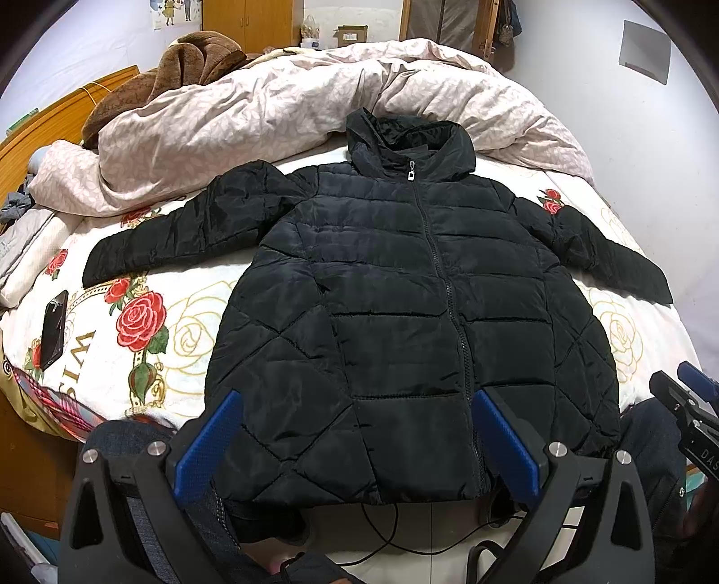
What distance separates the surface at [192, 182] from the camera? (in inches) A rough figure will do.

Depth: 18 in.

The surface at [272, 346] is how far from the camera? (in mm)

Its depth is about 244 mm.

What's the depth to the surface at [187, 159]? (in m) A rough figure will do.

Approximately 0.41 m.

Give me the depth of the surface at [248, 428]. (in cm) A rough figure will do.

Roughly 20 cm from the viewpoint.

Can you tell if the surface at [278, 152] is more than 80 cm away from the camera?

No.

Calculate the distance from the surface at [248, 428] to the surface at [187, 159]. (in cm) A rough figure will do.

About 51 cm.

